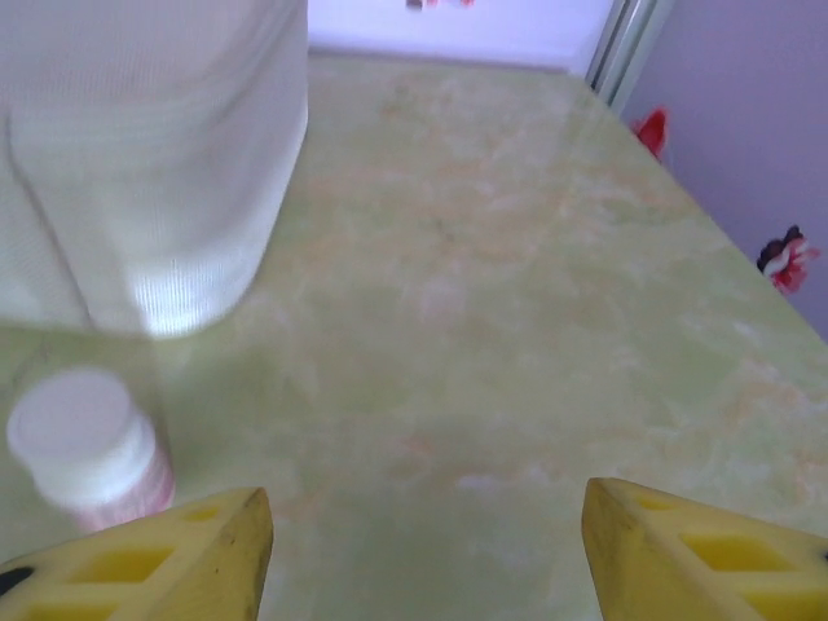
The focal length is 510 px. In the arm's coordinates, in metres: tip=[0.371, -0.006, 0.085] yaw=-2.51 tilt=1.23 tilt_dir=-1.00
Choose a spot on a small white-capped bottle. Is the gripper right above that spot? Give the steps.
Small white-capped bottle: pixel (83, 448)
Spot straight below the gripper: (389, 617)
Offset right in the picture ~ -0.075 m
Offset up in the picture ~ 0.018 m
Picture right, in the arm's axes = (cos(yaw), sin(yaw)) = (cos(-2.51), sin(-2.51)) = (-0.807, -0.590)
Picture up, in the arm's axes = (-sin(yaw), cos(yaw)) = (0.590, -0.807)
Move = offset right * picture right + offset up * picture up = -0.075 * (-0.807, -0.590) + 0.018 * (0.590, -0.807) = (0.071, 0.030) m
Goal = tip + move = (0.371, -0.006) + (0.071, 0.030) = (0.442, 0.024) m
Length of the move = sqrt(0.071**2 + 0.030**2) = 0.077 m
Lined up (within 0.02 m)? 0.077 >= 0.02, so no
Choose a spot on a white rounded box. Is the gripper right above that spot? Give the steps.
White rounded box: pixel (142, 157)
Spot straight below the gripper: (389, 617)
Offset right in the picture ~ -0.083 m
Offset up in the picture ~ 0.094 m
Picture right, in the arm's axes = (cos(yaw), sin(yaw)) = (cos(-2.51), sin(-2.51)) = (-0.807, -0.590)
Picture up, in the arm's axes = (-sin(yaw), cos(yaw)) = (0.590, -0.807)
Move = offset right * picture right + offset up * picture up = -0.083 * (-0.807, -0.590) + 0.094 * (0.590, -0.807) = (0.122, -0.027) m
Goal = tip + move = (0.371, -0.006) + (0.122, -0.027) = (0.493, -0.033) m
Length of the move = sqrt(0.122**2 + (-0.027)**2) = 0.125 m
Lined up (within 0.02 m)? 0.125 >= 0.02, so no
